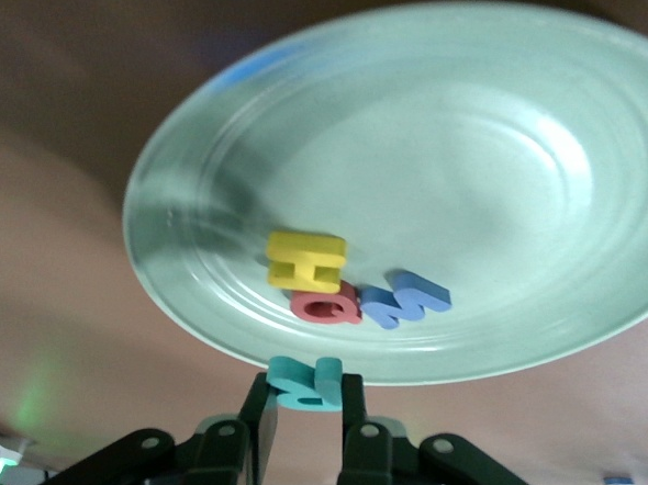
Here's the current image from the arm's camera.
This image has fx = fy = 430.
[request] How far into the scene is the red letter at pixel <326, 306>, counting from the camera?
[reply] 21.0 cm
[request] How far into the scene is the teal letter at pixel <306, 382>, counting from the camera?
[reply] 13.6 cm
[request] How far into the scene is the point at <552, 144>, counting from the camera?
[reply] 13.3 cm
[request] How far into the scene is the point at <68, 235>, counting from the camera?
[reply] 18.2 cm
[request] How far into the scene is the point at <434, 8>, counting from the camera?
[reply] 8.0 cm
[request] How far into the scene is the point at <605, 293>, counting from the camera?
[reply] 17.7 cm
